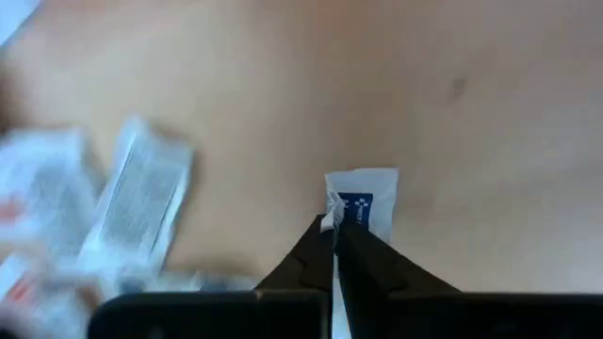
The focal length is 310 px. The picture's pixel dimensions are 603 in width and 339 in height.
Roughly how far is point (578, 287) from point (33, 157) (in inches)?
8.28

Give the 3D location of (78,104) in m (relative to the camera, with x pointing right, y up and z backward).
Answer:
(-0.076, 0.023, -0.102)

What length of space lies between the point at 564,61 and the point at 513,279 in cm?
8.0

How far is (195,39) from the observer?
0.09m

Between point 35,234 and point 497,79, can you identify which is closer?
point 497,79

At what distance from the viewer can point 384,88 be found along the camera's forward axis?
94 mm

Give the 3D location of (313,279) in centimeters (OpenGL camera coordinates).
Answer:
(0.2, -2.2, -6.2)

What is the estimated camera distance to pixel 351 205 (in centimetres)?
10.5

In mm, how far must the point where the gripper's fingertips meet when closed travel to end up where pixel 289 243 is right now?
20

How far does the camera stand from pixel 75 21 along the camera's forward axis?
0.09m

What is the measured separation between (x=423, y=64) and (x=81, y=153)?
12.0cm

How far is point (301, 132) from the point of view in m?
0.10

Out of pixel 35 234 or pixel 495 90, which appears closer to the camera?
pixel 495 90

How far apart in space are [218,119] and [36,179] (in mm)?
73

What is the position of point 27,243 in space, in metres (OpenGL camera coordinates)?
(-0.114, -0.029, -0.124)

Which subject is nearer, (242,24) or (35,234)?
(242,24)

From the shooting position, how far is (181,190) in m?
0.11

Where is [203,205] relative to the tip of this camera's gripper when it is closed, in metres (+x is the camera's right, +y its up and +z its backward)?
(-0.048, 0.007, -0.005)

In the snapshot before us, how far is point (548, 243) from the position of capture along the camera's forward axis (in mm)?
112

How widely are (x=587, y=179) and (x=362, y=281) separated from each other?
3.56 inches

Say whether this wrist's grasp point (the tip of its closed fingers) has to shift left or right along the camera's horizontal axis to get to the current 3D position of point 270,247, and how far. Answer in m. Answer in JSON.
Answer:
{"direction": "left", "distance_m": 0.023}

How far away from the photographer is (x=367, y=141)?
10.1 cm

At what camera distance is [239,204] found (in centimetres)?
11.3

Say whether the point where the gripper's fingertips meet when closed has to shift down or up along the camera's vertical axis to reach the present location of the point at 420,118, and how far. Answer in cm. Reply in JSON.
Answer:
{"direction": "up", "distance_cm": 3.6}

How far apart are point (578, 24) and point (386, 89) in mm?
54
